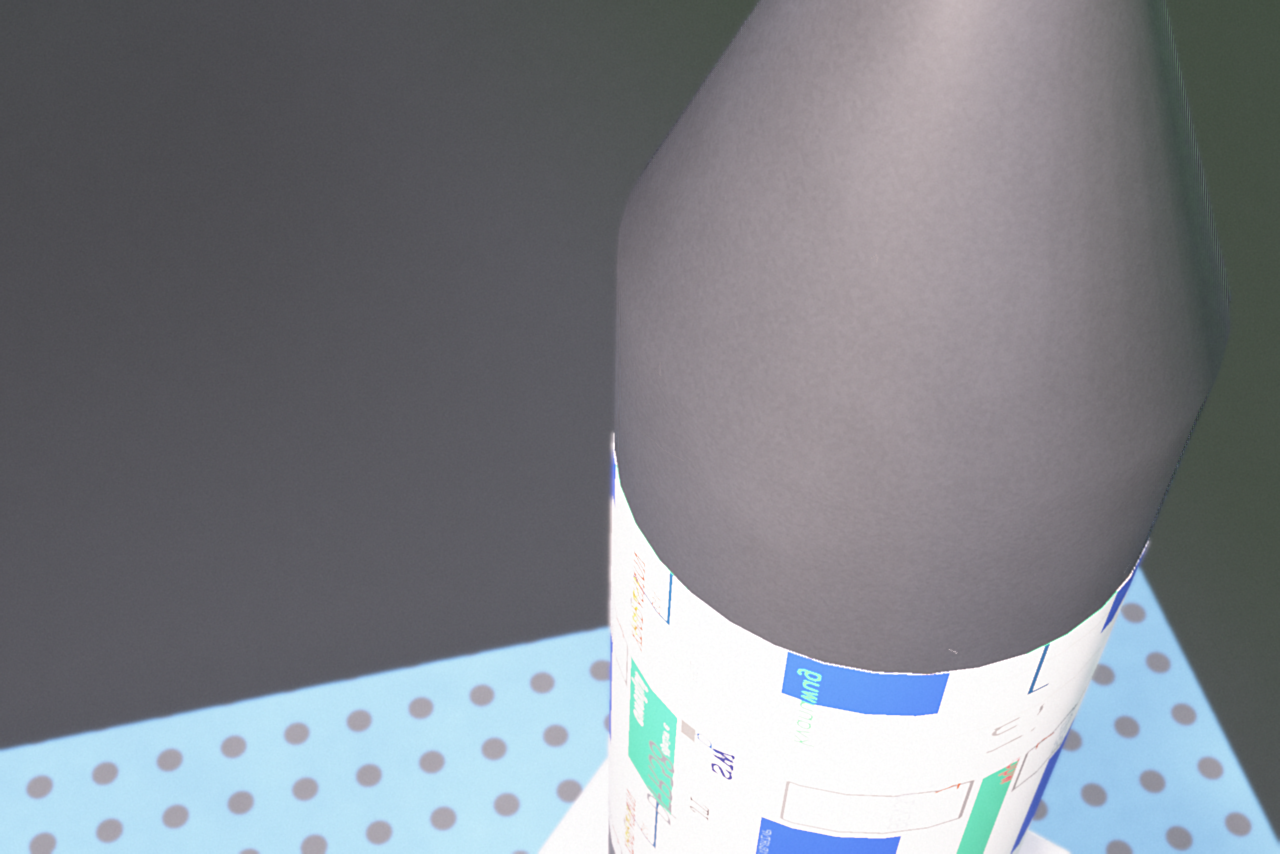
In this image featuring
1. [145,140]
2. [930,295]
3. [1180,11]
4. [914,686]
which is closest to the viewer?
[930,295]

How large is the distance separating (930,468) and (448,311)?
5.145ft

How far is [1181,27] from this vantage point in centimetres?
203.7

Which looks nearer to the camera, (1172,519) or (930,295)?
(930,295)

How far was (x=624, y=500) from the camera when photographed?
0.248 meters

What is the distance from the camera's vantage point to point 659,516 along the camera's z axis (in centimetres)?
23.4

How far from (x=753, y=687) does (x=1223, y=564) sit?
56.35 inches

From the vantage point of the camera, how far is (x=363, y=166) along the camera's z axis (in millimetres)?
1871

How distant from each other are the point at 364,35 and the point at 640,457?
6.052ft

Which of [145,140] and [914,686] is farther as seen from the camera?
[145,140]

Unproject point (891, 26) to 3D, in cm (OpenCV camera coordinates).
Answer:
(2.5, -4.0, 18.1)

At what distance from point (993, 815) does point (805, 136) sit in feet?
0.417

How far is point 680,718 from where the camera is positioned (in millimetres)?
264

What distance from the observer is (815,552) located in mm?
215

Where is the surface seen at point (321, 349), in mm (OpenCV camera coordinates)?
(-300, -73, 1716)

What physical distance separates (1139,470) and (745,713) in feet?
0.222

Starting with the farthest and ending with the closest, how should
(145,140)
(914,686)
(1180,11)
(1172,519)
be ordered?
(1180,11)
(145,140)
(1172,519)
(914,686)

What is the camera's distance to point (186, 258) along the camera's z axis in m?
1.786

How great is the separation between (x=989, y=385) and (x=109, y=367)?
159.4 cm

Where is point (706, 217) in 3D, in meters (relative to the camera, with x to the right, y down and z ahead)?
(0.007, -0.024, 0.205)

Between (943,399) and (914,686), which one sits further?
(914,686)

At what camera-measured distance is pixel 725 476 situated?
0.214m

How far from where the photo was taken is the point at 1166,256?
7.84 inches
